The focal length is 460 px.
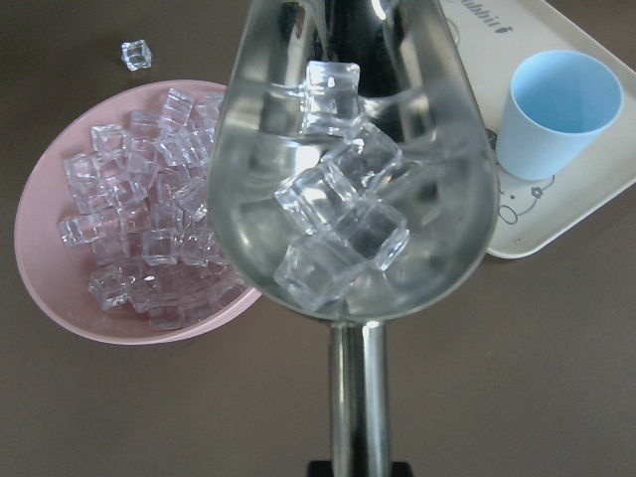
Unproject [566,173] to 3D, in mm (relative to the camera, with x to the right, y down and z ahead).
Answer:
(210, -54, 390)

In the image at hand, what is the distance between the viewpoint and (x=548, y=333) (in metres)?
0.345

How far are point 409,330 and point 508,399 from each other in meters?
0.084

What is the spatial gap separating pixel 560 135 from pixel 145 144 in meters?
0.307

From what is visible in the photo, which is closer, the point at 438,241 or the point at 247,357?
the point at 438,241

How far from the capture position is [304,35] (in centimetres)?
18.5

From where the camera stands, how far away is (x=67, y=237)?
0.349 meters

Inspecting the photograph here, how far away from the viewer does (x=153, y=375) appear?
14.35 inches

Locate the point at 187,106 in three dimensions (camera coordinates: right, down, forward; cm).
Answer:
(-10.0, -9.9, 34.9)

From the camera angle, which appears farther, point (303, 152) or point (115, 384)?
point (115, 384)

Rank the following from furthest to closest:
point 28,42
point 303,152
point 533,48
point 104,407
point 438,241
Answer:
point 28,42
point 533,48
point 104,407
point 303,152
point 438,241

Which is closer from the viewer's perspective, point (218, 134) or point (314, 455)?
point (218, 134)

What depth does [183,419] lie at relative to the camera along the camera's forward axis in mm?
350

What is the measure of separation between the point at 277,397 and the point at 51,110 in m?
0.377

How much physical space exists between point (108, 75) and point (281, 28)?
0.383 meters

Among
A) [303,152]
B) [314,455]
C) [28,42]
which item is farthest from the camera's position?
[28,42]

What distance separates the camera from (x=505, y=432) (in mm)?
324

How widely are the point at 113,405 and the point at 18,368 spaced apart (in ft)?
0.306

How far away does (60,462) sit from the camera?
347 mm

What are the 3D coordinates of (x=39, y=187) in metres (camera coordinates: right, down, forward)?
(-0.205, -0.036, 0.335)

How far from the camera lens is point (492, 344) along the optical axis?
34.7 cm

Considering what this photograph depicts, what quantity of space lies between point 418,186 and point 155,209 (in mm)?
260

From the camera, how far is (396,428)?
0.333 m
